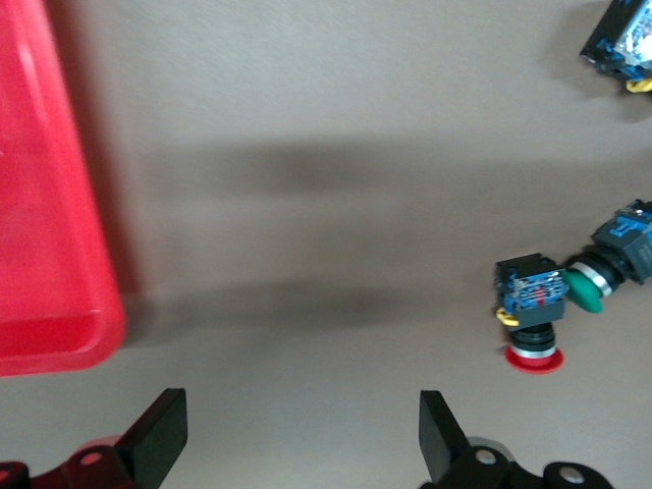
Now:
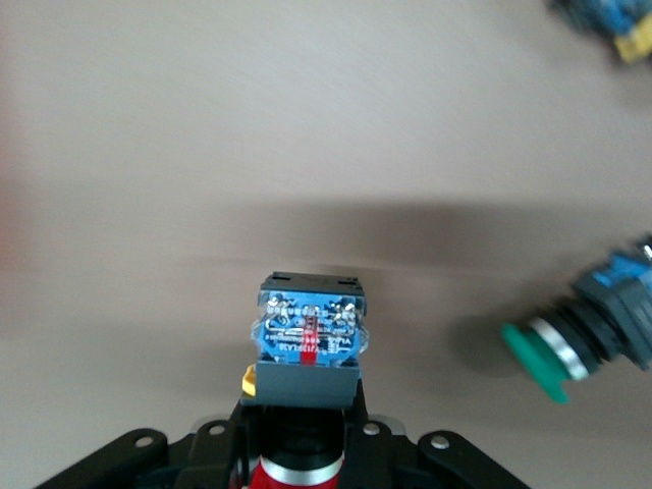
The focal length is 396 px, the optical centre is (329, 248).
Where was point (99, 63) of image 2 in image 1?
[261, 112]
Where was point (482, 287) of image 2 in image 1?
[538, 246]
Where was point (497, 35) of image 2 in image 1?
[554, 79]
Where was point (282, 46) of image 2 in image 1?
[408, 93]
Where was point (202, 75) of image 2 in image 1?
[346, 117]
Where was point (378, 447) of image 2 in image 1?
on the gripper
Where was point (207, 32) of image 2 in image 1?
[351, 84]
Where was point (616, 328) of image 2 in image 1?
[627, 262]
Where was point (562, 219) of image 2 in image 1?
[588, 196]
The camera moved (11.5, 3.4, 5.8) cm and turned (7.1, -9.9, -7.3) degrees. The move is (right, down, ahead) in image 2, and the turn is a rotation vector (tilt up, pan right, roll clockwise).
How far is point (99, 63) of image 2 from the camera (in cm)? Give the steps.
Same point in image 1: (261, 112)
Lens distortion: small
Without the rotation = (261, 112) rotated by (-7.1, 9.9, 7.3) degrees = (345, 163)
Parallax in x = 345 − 99 = 246 px
Pixels from centre = 345 − 329 = 16 px
Depth = (focal length × move right − pixels from centre × move ahead) ÷ parallax = (396 × 11.5 − 16 × 5.8) ÷ 246 = (4554 − 92.8) ÷ 246 = 4461.2 ÷ 246 = 18.1 cm
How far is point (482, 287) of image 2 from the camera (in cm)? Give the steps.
Same point in image 1: (538, 246)
Lens distortion: small
Without the rotation = (538, 246) rotated by (-7.1, 9.9, 7.3) degrees = (634, 333)
Parallax in x = 634 − 482 = 152 px
Pixels from centre = 634 − 329 = 305 px
Depth = (focal length × move right − pixels from centre × move ahead) ÷ parallax = (396 × 11.5 − 305 × 5.8) ÷ 152 = (4554 − 1769) ÷ 152 = 2785 ÷ 152 = 18.3 cm
